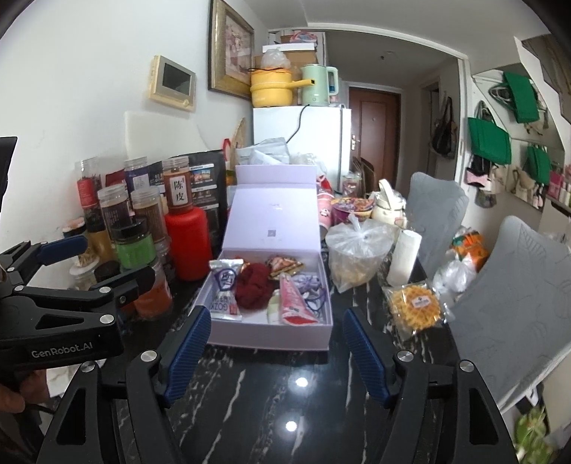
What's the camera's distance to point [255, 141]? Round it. The estimated depth of point [255, 141] from the camera is 117 centimetres.
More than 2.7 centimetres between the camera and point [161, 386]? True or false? true
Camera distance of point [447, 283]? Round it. The camera is separated from point [447, 283] by 145 centimetres.
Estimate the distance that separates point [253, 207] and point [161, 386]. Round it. In the real scene, point [253, 207] and point [161, 386] are separated by 54 centimetres, point to point.
